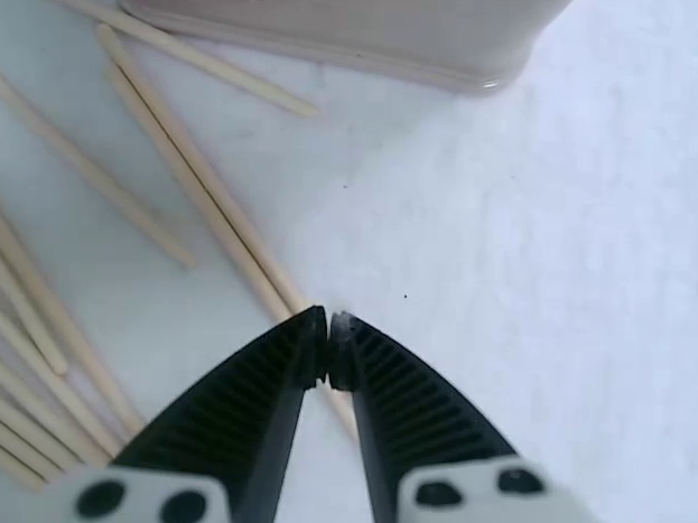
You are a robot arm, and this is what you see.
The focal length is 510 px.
Prompt: How far off is the spot at pixel 631,261 from whoever took this picture? (in centimeters) A rough figure will do. Say it as you would aloud.
Response: eighteen centimetres

Prompt: What depth does the camera see the spot at pixel 396,142 at? (in centimeters) A rough figure will do. Say it as you would aloud.
Response: eighteen centimetres

Prompt: distance from camera to the spot at pixel 248,234? (in centimeters) A rough figure will do. Say it as you would aloud.
Response: eighteen centimetres

Prompt: Which one is deeper in the image, the spot at pixel 58,389 or the spot at pixel 431,491?
Response: the spot at pixel 58,389

Prompt: What distance is the spot at pixel 15,276 from the camera at? (in centimeters) A rough figure will do. Say it as you would aloud.
Response: eighteen centimetres

